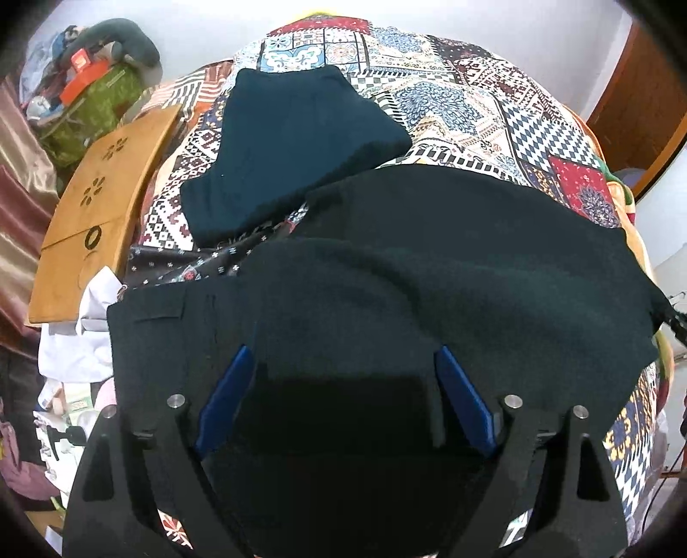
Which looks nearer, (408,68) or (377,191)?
(377,191)

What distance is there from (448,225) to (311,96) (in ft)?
1.03

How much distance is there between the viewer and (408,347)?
0.12 m

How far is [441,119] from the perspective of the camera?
227 millimetres

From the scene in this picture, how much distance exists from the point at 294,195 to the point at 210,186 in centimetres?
10.9

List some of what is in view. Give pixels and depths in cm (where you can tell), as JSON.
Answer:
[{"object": "black pants", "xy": [430, 266]}, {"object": "patchwork bedspread", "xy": [451, 99], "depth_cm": 26.6}]

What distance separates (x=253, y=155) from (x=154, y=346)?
234mm

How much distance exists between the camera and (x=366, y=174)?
0.19 meters

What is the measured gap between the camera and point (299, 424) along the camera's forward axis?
0.12 m

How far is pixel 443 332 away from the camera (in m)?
0.13

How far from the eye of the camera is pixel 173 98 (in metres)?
0.51

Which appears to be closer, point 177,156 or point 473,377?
point 473,377

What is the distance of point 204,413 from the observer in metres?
0.07

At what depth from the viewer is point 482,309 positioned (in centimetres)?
12.2

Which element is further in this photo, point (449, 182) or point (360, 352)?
point (449, 182)

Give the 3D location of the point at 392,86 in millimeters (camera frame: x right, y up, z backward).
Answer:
(71, 283, -315)

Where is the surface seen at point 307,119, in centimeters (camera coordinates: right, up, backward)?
(-4.9, 20.7, -30.0)

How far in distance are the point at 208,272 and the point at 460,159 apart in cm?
26.1
